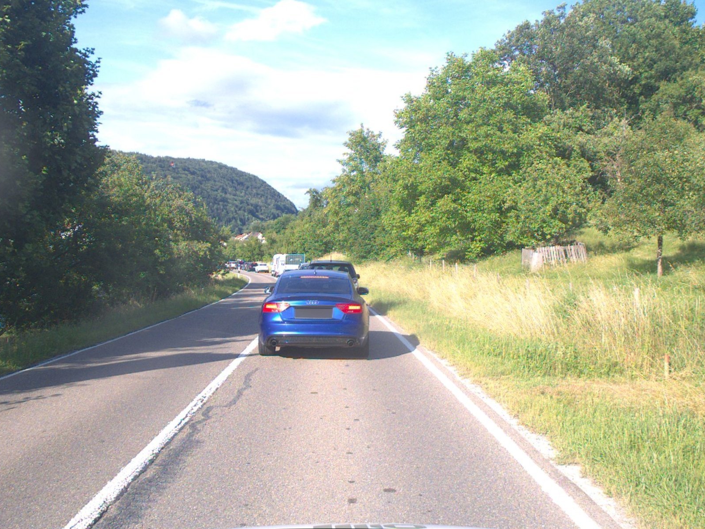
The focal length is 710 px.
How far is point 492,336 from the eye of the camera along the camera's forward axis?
1240 centimetres

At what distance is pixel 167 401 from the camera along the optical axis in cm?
768

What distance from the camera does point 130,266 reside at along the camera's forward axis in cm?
1888

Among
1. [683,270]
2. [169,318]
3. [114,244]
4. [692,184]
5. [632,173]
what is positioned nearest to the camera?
[692,184]

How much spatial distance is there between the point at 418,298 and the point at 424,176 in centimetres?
1399

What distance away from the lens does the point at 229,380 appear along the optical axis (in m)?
9.13

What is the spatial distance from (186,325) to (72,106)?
20.4ft

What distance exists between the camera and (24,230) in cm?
1160

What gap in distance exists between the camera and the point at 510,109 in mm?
42563

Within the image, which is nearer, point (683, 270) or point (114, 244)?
point (114, 244)

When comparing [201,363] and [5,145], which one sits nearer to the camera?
[201,363]

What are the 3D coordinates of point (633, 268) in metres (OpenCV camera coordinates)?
(10.28, 0.14, 26.31)

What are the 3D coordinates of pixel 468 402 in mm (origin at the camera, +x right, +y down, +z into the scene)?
(1272, 1444, 7870)

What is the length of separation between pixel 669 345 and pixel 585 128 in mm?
41658

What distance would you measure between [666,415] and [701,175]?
10115 millimetres

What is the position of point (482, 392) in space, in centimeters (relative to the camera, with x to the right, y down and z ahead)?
(157, 148, 868)

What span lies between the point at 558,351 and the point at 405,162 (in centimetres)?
2982

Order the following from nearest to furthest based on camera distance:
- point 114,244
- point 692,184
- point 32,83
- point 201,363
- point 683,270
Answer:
point 201,363 < point 32,83 < point 692,184 < point 114,244 < point 683,270

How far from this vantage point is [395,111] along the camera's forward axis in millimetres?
41165

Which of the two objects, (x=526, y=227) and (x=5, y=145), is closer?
(x=5, y=145)

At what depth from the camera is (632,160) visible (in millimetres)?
23808

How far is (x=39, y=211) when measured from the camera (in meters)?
13.1

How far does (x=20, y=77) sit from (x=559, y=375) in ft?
32.6
